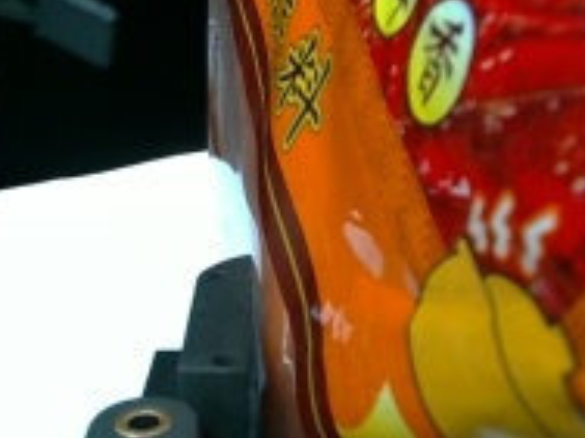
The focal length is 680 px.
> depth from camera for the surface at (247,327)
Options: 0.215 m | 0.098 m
0.098 m
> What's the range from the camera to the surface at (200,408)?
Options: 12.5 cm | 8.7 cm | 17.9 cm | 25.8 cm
8.7 cm
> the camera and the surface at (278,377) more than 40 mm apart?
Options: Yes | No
Yes
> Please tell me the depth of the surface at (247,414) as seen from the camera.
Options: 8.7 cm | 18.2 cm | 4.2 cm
8.7 cm
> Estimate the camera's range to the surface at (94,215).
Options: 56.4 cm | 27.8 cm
56.4 cm
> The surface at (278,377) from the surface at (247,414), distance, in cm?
0.7 cm
